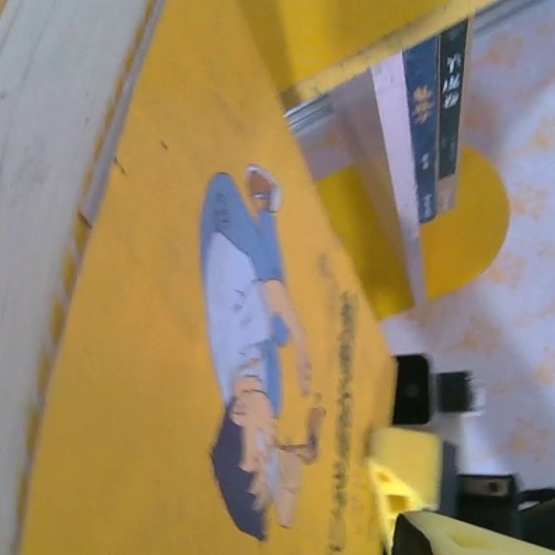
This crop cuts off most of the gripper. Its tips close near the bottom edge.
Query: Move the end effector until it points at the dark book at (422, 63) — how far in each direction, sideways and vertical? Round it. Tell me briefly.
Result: Jog 0.07 m right and 0.08 m up.
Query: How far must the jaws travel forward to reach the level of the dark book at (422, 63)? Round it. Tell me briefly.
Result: I'd say 0.16 m.
